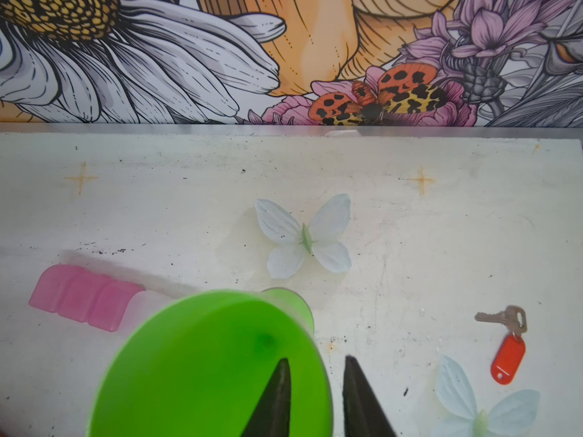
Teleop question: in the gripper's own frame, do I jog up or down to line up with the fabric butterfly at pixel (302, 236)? You'd move down.
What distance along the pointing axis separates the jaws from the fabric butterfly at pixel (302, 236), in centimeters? Around 16.8 cm to go.
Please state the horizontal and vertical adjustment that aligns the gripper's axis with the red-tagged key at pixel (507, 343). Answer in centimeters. It's 19.3 cm to the right and 12.1 cm down in the gripper's frame.
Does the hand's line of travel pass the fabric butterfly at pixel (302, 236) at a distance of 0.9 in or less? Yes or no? No
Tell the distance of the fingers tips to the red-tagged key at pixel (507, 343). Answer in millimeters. About 254 mm.
